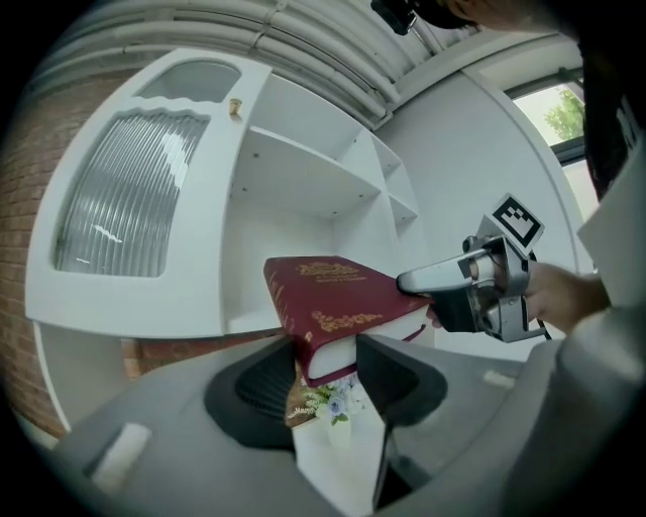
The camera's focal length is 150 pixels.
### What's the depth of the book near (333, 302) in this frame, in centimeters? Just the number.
12.6

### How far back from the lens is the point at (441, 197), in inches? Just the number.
29.1

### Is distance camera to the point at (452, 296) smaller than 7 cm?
No

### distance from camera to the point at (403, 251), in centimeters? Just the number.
63.7

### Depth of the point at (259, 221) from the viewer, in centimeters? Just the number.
42.9

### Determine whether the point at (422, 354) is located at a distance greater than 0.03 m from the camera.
Yes

